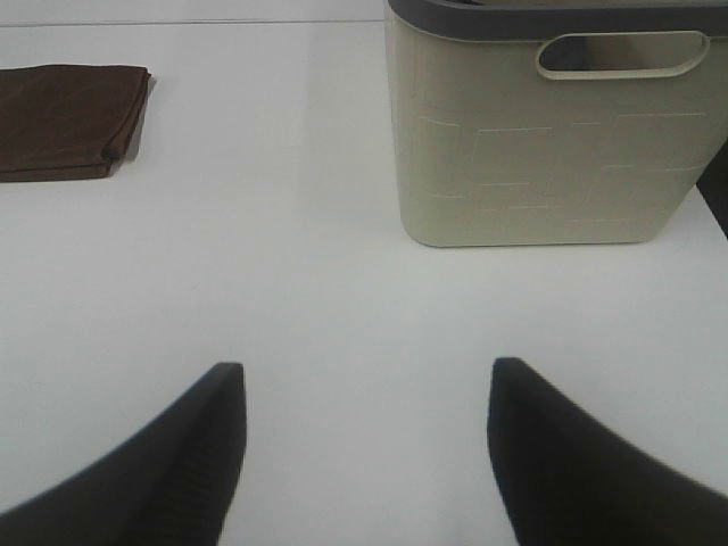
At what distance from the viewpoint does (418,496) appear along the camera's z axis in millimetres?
337

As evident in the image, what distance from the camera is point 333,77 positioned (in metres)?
0.601

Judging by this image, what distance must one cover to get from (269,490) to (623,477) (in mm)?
301

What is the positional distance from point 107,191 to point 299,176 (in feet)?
0.544

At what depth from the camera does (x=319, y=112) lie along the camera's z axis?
1.853 feet

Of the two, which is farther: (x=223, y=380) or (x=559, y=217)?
(x=559, y=217)

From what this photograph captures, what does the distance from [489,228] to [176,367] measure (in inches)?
9.73

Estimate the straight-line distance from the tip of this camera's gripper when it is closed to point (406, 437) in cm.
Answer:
25.4

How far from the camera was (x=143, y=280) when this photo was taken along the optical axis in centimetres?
43.6

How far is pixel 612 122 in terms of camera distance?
0.352m

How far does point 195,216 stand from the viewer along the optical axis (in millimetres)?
478

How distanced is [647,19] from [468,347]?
0.225m

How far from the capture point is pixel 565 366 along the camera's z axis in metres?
0.389

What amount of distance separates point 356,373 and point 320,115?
28.3 cm

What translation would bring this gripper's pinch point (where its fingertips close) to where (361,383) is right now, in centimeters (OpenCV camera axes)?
(-0.2, 5.6, 26.1)

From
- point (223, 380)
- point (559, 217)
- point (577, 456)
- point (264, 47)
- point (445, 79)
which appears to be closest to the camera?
point (577, 456)

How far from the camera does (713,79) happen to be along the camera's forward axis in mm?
328

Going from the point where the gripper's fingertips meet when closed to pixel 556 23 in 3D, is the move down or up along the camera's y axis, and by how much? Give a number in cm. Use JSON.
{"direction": "up", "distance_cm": 15.0}

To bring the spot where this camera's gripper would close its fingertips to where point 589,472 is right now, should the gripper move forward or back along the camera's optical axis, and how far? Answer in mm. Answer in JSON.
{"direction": "back", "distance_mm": 43}

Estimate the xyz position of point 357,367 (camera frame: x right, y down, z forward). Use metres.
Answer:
(-0.004, 0.078, 0.389)

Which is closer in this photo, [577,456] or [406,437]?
[577,456]

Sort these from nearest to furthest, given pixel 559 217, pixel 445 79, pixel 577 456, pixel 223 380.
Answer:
pixel 577 456 → pixel 223 380 → pixel 445 79 → pixel 559 217

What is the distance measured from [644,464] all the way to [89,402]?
14.72 inches

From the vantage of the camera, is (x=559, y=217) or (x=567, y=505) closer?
(x=567, y=505)

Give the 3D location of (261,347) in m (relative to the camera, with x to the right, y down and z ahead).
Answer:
(-0.072, 0.066, 0.399)

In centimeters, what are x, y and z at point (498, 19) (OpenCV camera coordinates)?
(6.9, -12.0, 29.4)

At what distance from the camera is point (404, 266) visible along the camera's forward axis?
1.455 feet
